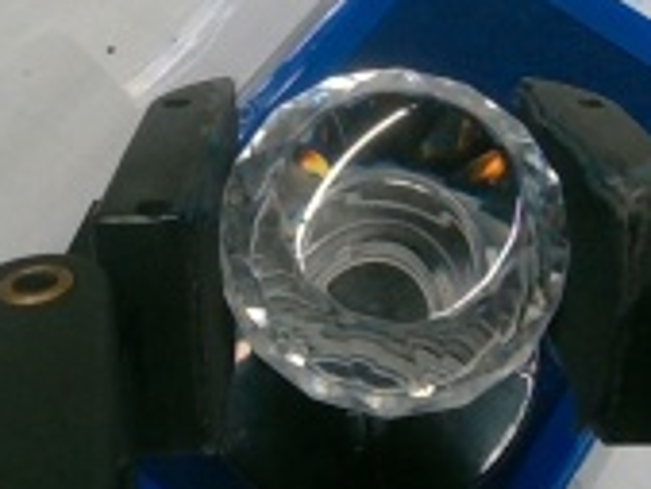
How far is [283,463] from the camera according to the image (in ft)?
0.361

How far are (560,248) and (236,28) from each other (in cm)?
10.6

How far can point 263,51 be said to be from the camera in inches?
6.85

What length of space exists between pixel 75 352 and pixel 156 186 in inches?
0.83

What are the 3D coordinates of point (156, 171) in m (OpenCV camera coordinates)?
(-0.018, -0.008, 0.088)

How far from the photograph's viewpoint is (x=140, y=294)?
0.082 meters

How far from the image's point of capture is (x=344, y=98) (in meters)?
0.093

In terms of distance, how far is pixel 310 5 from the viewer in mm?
179

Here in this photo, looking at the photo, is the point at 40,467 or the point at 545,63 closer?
the point at 40,467

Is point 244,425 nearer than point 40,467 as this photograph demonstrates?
No

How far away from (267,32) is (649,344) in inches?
4.57

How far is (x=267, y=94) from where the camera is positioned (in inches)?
5.92

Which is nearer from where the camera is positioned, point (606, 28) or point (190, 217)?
point (190, 217)

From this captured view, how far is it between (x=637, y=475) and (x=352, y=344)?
0.284 feet

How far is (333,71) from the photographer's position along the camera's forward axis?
0.155 metres

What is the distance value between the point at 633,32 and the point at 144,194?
119mm

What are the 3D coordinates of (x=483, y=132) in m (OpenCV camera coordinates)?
(0.017, -0.012, 0.092)

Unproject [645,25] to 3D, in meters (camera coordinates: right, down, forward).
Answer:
(0.064, -0.044, 0.165)

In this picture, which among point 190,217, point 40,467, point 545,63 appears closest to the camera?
point 40,467

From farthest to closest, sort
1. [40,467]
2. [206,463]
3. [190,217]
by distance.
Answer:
[206,463] → [190,217] → [40,467]

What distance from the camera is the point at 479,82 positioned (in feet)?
0.516

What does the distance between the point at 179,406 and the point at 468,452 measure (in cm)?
4.3

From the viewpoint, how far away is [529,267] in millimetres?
90
